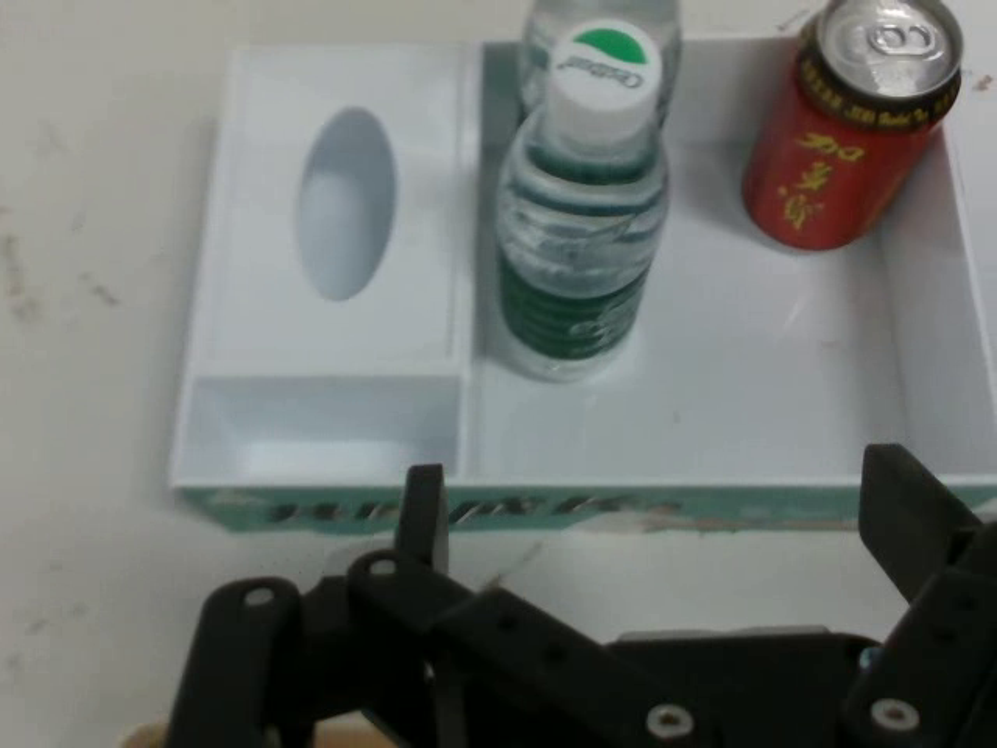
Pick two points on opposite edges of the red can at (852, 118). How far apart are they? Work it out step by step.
Physical size: about 6.1 cm
Opposite edges: (784, 90), (926, 149)
Size in pixels = sqrt((926 - 784)^2 + (149 - 90)^2) = 154 px
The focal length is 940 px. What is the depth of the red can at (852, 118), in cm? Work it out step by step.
Depth = focal length * physical size / size in pixels = 940 * 6.1 / 154 = 37.2 cm
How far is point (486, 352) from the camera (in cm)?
43.4
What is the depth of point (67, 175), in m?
0.495
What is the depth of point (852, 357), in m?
0.429
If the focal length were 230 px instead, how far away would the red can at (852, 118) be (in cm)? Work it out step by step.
Depth = focal length * physical size / size in pixels = 230 * 6.1 / 154 = 9.1 cm
